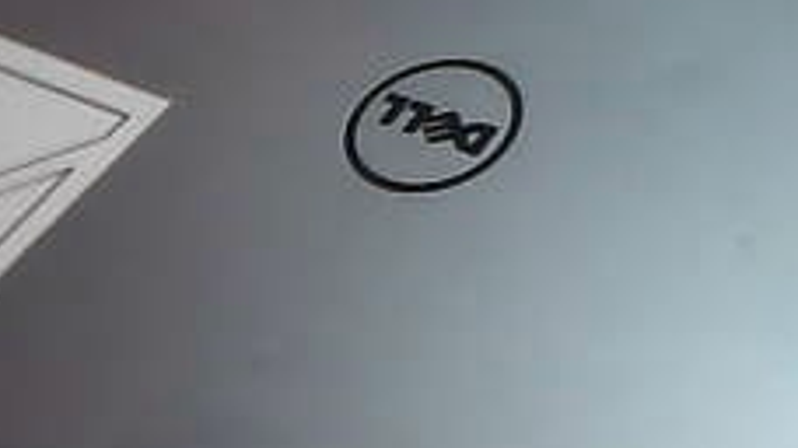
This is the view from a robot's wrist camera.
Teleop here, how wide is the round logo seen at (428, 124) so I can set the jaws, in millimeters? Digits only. 40
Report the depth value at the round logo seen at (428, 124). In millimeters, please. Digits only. 347
